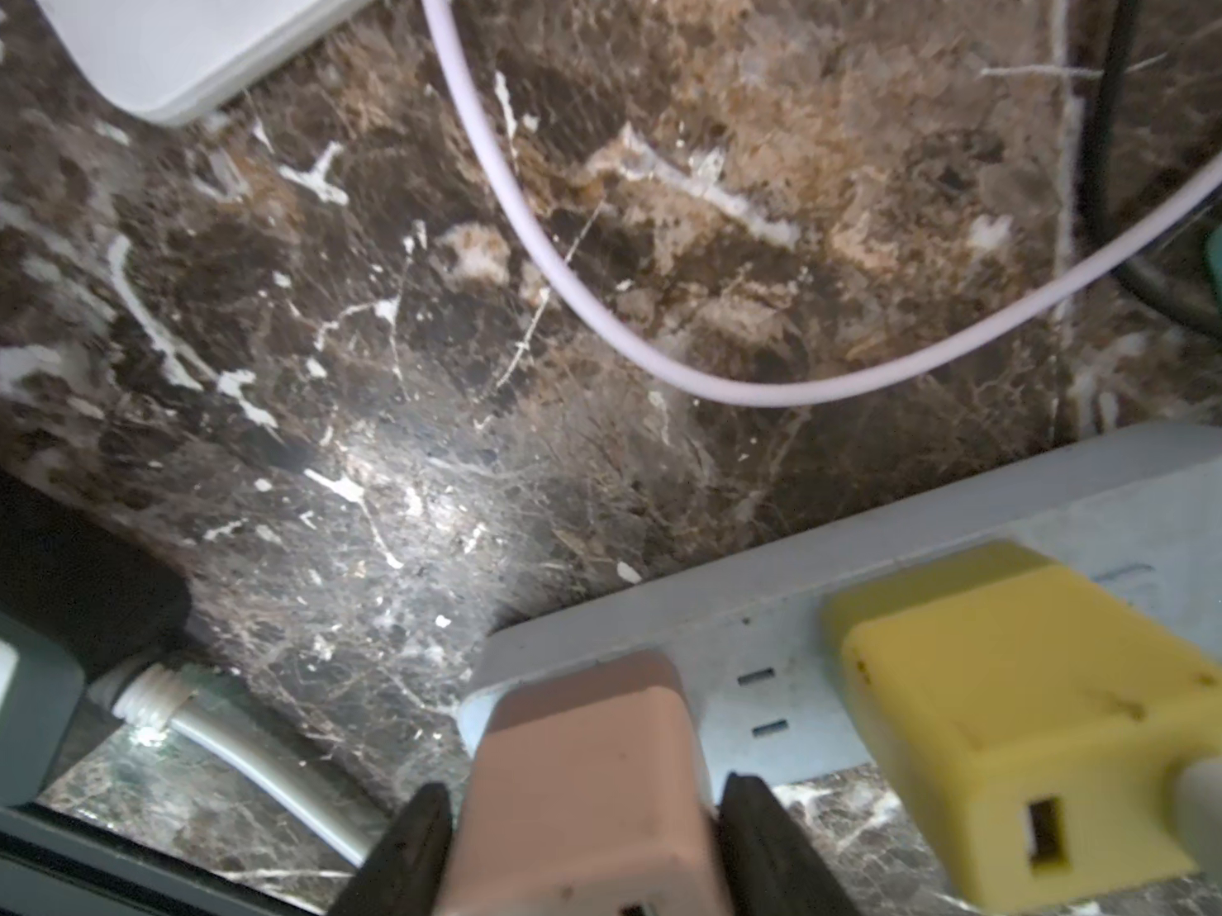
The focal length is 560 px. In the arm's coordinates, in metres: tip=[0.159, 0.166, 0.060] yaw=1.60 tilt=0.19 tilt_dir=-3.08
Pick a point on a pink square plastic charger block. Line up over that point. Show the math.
Pink square plastic charger block: pixel (571, 746)
Going straight down, the gripper lands at: (593, 809)
Gap right in the picture ≈ -0.004 m
Gap up in the picture ≈ 0.010 m
Picture right, in the arm's axes = (cos(yaw), sin(yaw)) = (cos(1.60), sin(1.60)) = (-0.029, 1.000)
Picture up, in the arm's axes = (-sin(yaw), cos(yaw)) = (-1.000, -0.029)
Move = gap right × picture right + gap up × picture up = -0.004 × (-0.029, 1.000) + 0.010 × (-1.000, -0.029) = (-0.010, -0.004) m
Target = tip + move = (0.159, 0.166) + (-0.010, -0.004) = (0.149, 0.162) m
Distance to move = √((-0.010)² + (-0.004)²) = 0.011 m
Already lined up (within 0.02 m)? 0.011 < 0.02, so yes
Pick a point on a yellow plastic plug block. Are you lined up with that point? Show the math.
Yellow plastic plug block: pixel (1044, 729)
Going straight down, the gripper lands at: (593, 809)
Gap right in the picture ≈ 0.058 m
Gap up in the picture ≈ 0.029 m
Picture right, in the arm's axes = (cos(yaw), sin(yaw)) = (cos(1.60), sin(1.60)) = (-0.029, 1.000)
Picture up, in the arm's axes = (-sin(yaw), cos(yaw)) = (-1.000, -0.029)
Move = gap right × picture right + gap up × picture up = 0.058 × (-0.029, 1.000) + 0.029 × (-1.000, -0.029) = (-0.031, 0.057) m
Target = tip + move = (0.159, 0.166) + (-0.031, 0.057) = (0.128, 0.223) m
Distance to move = √((-0.031)² + 0.057²) = 0.065 m
Lined up (within 0.02 m)? 0.065 ≥ 0.02, so no
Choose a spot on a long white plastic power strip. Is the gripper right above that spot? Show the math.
Long white plastic power strip: pixel (770, 636)
Going straight down, the gripper lands at: (593, 809)
Gap right in the picture ≈ 0.037 m
Gap up in the picture ≈ 0.018 m
Picture right, in the arm's axes = (cos(yaw), sin(yaw)) = (cos(1.60), sin(1.60)) = (-0.029, 1.000)
Picture up, in the arm's axes = (-sin(yaw), cos(yaw)) = (-1.000, -0.029)
Move = gap right × picture right + gap up × picture up = 0.037 × (-0.029, 1.000) + 0.018 × (-1.000, -0.029) = (-0.019, 0.036) m
Target = tip + move = (0.159, 0.166) + (-0.019, 0.036) = (0.140, 0.202) m
Distance to move = √((-0.019)² + 0.036²) = 0.041 m
Lined up (within 0.02 m)? 0.041 ≥ 0.02, so no
